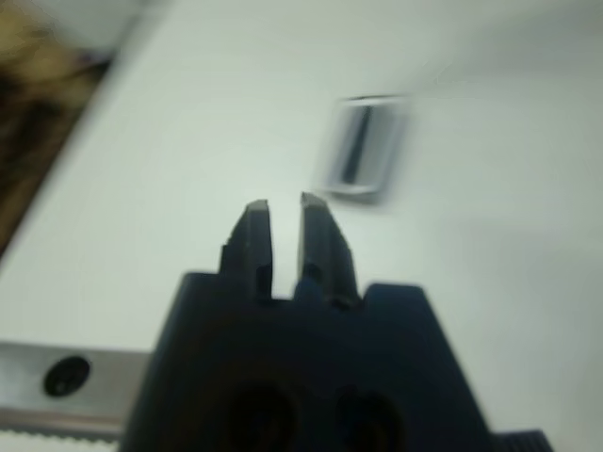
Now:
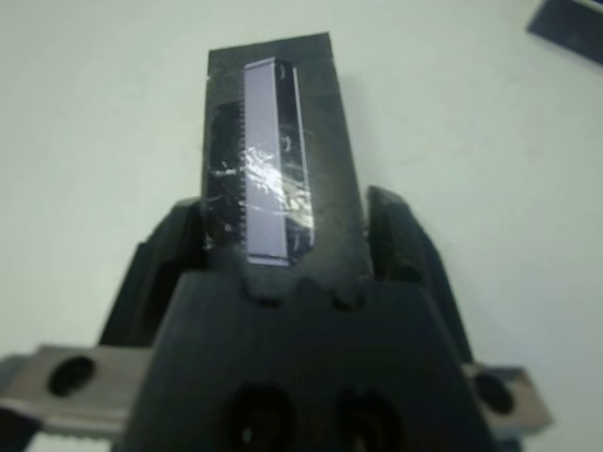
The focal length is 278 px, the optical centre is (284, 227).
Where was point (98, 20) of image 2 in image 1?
[144, 254]
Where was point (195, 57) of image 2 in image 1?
[193, 268]
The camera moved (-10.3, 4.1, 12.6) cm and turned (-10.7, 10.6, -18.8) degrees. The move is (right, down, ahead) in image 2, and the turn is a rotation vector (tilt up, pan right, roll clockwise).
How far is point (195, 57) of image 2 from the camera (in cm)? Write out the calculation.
Same point in image 1: (193, 268)
Lens distortion: small
Without the rotation = (193, 268) rotated by (10.7, -10.6, 18.8) degrees = (132, 175)
Shift in y = 175 - 57 = 118 px
Pixels from centre = 175 - 227 = -52 px
Depth = (focal length * move down - pixels from centre * move ahead) / shift = (278 * 4.1 - (-52) * 12.6) / 118 = (1139.8 - (-655.2)) / 118 = 1795 / 118 = 15.2 cm
